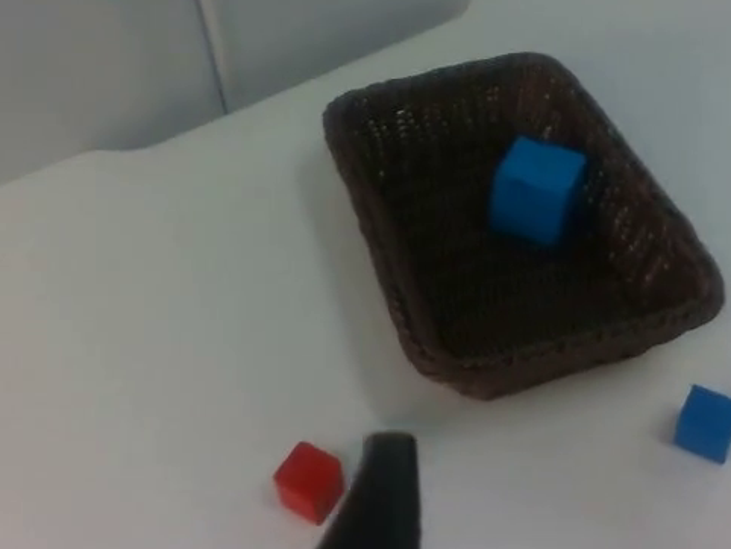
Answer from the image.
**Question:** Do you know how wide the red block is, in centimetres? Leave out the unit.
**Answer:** 3.7

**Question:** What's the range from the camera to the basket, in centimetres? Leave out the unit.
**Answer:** 61.4

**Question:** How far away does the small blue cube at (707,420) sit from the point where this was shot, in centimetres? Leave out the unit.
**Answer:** 52.6

